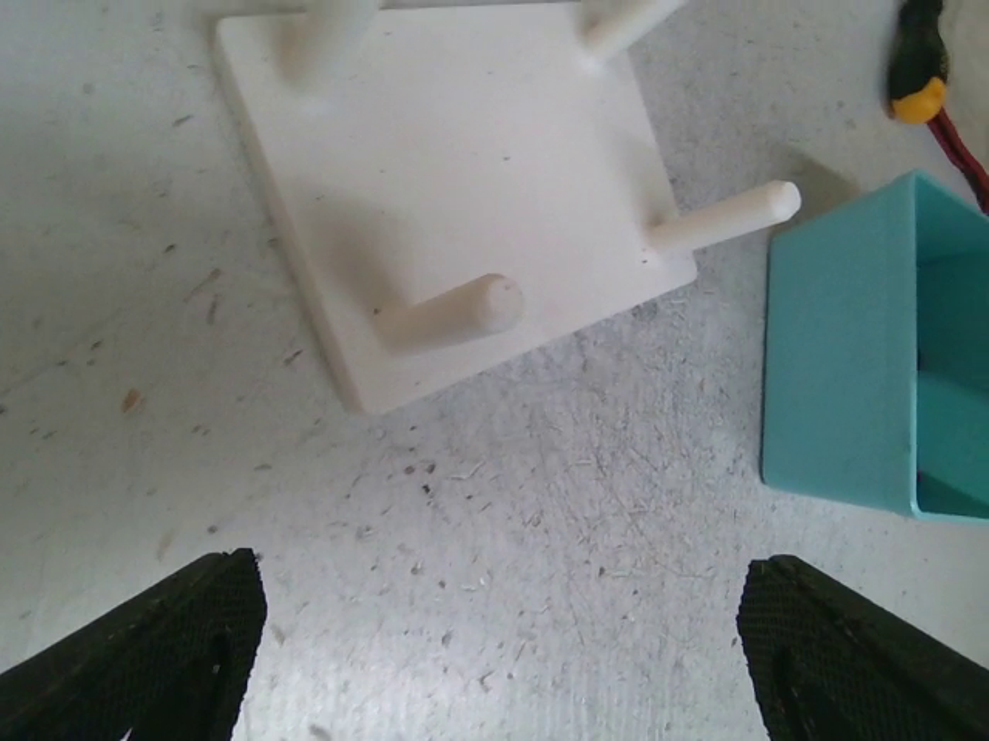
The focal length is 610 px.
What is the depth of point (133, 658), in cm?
6.6
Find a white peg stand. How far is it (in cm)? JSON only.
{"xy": [465, 178], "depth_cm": 20.0}
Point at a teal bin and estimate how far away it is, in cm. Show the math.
Location: (876, 331)
Edges: (875, 192), (875, 507)
Size in the image = 507 − 192 = 315 px
Actual size ≈ 13.4 cm
Depth = focal length × actual size / size in the image = 610 × 13.4 / 315 = 25.9 cm
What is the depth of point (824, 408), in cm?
26.3
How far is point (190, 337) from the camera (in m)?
0.169
